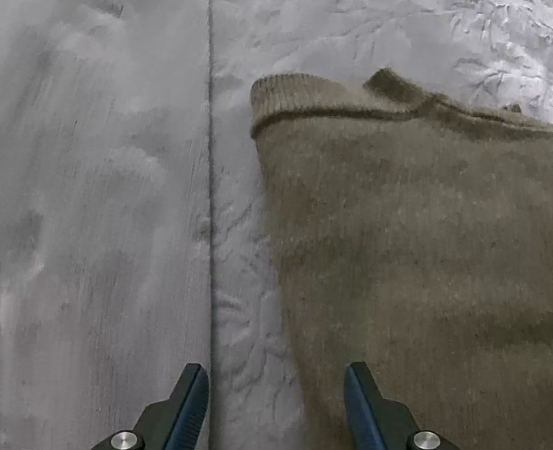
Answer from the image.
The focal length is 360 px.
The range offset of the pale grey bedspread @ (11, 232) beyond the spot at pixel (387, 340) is 3.7 centimeters.
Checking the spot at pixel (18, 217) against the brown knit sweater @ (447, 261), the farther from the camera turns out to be the spot at pixel (18, 217).
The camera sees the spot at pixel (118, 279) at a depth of 17.6 centimeters.
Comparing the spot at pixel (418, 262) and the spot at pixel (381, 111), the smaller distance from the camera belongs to the spot at pixel (418, 262).
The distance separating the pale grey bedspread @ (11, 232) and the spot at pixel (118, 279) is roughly 8.5 centimeters.
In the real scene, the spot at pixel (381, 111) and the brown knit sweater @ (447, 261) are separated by 9.9 centimeters, point to point.
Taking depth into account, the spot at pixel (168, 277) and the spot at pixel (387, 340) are 11.3 centimeters apart.
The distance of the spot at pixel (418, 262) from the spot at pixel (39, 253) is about 20.5 centimeters.
